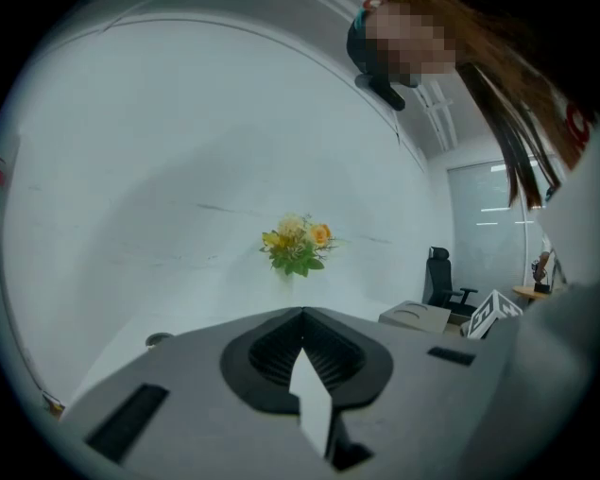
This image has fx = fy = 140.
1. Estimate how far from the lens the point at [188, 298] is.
0.285 metres
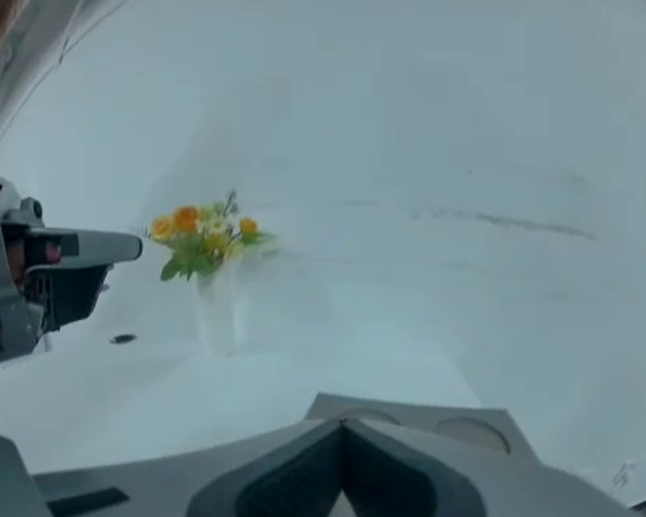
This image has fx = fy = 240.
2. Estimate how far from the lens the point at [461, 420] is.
0.203 metres
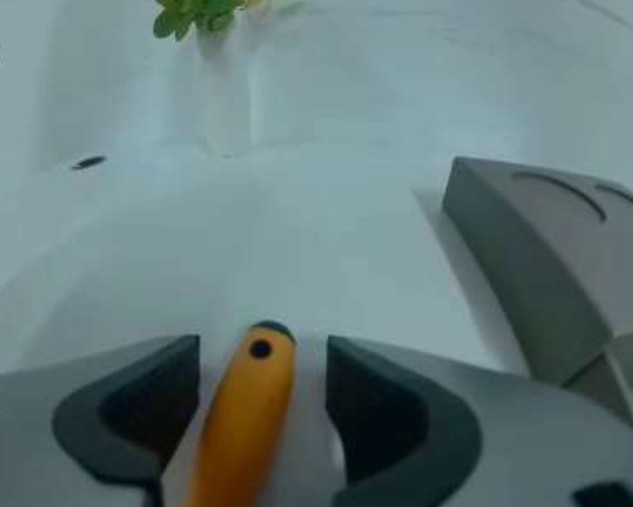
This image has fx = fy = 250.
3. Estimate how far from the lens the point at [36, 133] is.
0.367 metres
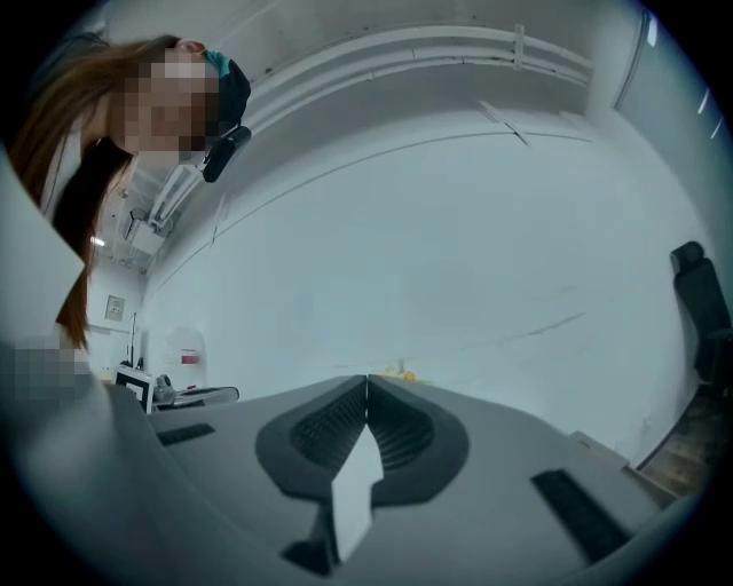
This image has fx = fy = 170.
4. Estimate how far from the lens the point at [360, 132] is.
0.970 metres
